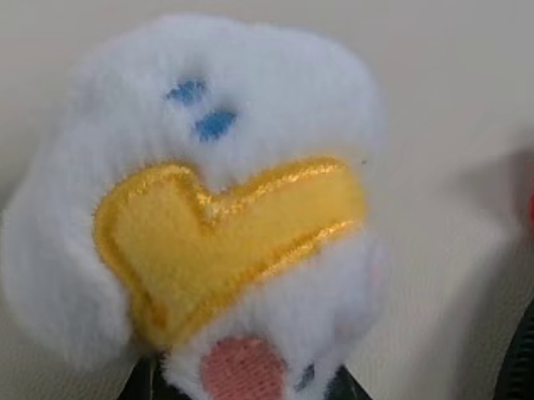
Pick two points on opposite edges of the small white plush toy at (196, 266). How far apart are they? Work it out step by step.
Physical span ≈ 4.2 cm
Edges: (16, 190), (358, 336)
Span in pixels = √((358 - 16)² + (336 - 190)²) = 372 px
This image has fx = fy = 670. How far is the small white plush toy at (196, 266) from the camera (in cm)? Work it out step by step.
Depth = focal length × physical span / span in pixels = 670 × 4.2 / 372 = 7.6 cm
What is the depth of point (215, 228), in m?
0.071
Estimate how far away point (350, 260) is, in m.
0.071
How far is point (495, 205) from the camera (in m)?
0.131
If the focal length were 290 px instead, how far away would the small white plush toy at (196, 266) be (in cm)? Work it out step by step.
Depth = focal length × physical span / span in pixels = 290 × 4.2 / 372 = 3.3 cm
